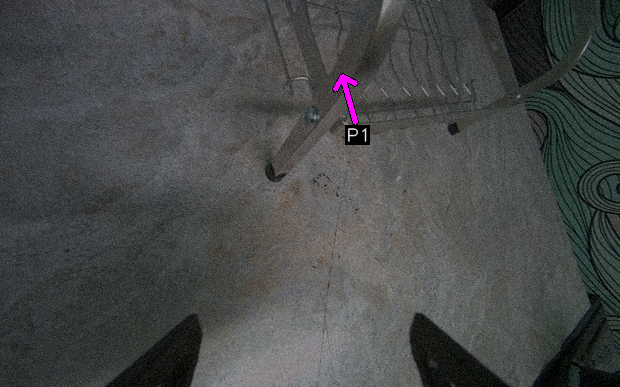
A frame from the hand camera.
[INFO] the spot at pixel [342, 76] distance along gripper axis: 35 millimeters
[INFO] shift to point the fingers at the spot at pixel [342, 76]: 16 millimeters to the right, then 89 millimeters up
